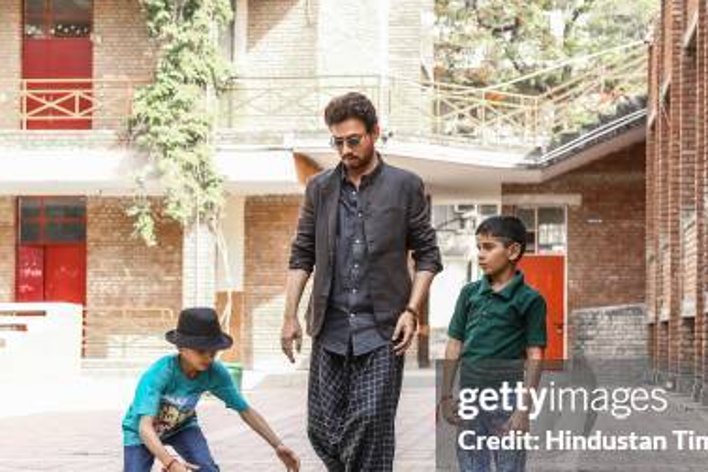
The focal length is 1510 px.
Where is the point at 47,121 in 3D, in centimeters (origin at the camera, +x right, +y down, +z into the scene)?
(-593, -222, 2929)

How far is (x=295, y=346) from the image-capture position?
6.62 metres

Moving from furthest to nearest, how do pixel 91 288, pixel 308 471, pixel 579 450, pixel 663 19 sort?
1. pixel 91 288
2. pixel 663 19
3. pixel 308 471
4. pixel 579 450

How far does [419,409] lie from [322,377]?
1213 cm

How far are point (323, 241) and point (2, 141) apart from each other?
2103cm

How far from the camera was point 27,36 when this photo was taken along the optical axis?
29045 millimetres

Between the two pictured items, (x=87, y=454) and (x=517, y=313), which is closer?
(x=517, y=313)

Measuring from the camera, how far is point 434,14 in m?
39.9

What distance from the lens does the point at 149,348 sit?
28.8 metres

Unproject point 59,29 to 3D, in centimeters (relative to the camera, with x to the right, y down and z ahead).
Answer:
(-565, -396, 2903)

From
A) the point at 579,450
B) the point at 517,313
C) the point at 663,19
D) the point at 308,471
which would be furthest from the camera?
the point at 663,19

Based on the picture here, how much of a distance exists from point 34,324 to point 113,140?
591 centimetres

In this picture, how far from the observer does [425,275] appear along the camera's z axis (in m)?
6.66

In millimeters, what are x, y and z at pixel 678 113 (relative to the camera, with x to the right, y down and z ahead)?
(4469, -1677, 20917)

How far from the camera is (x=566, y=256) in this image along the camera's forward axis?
31210mm

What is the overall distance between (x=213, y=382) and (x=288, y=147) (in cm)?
2036

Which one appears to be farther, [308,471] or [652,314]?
[652,314]

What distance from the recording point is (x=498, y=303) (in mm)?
6085

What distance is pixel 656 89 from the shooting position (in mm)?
26100

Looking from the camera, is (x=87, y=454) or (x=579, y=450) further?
(x=87, y=454)

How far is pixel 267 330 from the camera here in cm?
2895

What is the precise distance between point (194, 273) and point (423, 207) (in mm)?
19719

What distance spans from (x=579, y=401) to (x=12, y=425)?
966cm
